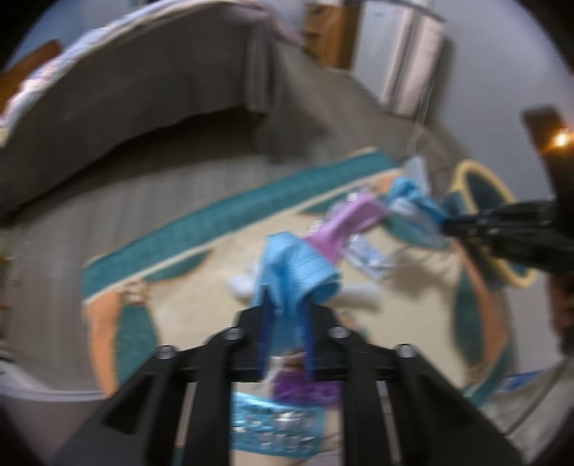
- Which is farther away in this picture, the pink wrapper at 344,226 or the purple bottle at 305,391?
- The pink wrapper is further away.
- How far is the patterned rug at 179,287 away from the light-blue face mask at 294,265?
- Close to 166 mm.
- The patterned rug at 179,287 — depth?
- I'd estimate 216 mm.
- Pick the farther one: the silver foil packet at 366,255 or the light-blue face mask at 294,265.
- The silver foil packet sits farther back.
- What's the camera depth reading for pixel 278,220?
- About 256 mm.
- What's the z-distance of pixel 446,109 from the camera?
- The depth is 693 mm.
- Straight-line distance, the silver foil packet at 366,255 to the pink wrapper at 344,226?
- My estimate is 41 mm.
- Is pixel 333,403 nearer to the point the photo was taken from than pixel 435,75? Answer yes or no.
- yes
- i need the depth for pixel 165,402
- Close to 43 mm.
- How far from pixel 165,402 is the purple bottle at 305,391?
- About 147 mm apart.
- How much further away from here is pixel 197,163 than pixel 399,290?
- That's about 410 mm.
